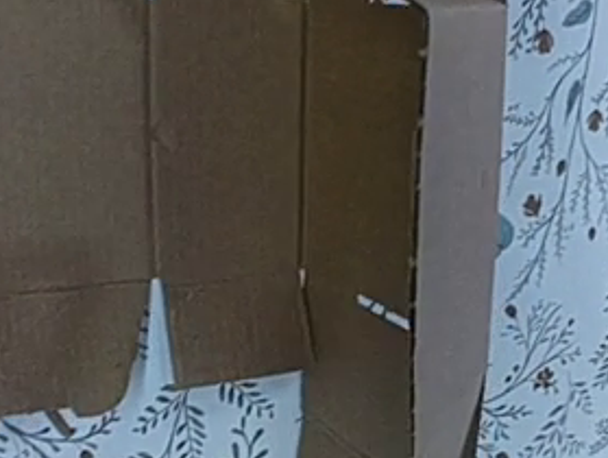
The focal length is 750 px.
Input: Depth check: is the point at (199,75) in front of the point at (476,162) from the camera's point of view?
Output: No
Input: The point at (238,400) and the point at (519,188): distance? I need it in millimetres. Digits only.
Output: 158
Input: is the point at (519,188) behind the point at (94,413) depth-wise
Output: Yes
Input: What's the depth to the point at (238,400)? I need it in millimetres. Digits only.
Output: 300
Input: Nearer to camera: the point at (107,70), or the point at (517,310)?
Output: point at (107,70)
Input: Let me check the distance from the point at (94,413) to the point at (517,310). I need it in millimetres. Digits only.
Output: 202
